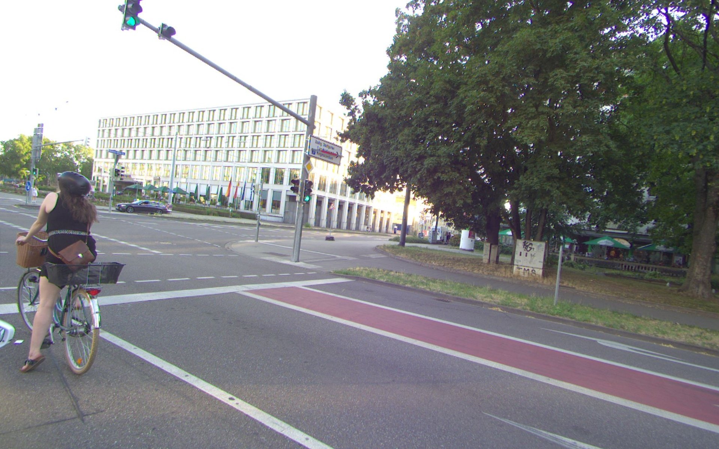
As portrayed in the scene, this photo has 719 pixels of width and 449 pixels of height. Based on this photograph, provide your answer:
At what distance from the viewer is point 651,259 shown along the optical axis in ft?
137

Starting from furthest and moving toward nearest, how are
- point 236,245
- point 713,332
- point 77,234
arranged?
point 236,245 → point 713,332 → point 77,234

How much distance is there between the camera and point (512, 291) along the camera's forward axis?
13.0 metres

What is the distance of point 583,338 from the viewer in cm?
753

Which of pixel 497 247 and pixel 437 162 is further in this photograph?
pixel 497 247

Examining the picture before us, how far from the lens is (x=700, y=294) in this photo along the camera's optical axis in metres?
14.1

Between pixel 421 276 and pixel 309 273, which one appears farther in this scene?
pixel 421 276

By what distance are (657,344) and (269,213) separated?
69.3 metres

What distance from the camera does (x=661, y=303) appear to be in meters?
12.9

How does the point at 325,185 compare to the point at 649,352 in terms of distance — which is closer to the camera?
the point at 649,352

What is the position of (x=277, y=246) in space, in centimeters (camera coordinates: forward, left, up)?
(1979, 447, -63)

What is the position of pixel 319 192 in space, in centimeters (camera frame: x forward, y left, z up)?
(7312, 821, 796)

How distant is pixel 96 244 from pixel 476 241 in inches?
1630

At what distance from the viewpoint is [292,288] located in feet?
29.1

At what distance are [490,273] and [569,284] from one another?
9.98 ft

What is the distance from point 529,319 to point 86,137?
36369 millimetres

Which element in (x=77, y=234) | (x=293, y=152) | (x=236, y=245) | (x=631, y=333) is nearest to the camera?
(x=77, y=234)

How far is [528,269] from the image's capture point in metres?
15.8

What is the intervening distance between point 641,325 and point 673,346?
3.77ft

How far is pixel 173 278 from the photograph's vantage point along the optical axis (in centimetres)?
824

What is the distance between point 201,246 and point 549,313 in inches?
543

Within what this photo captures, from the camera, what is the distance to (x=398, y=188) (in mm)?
21228

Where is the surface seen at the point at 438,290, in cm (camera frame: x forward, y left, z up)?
(1110, -233, -162)
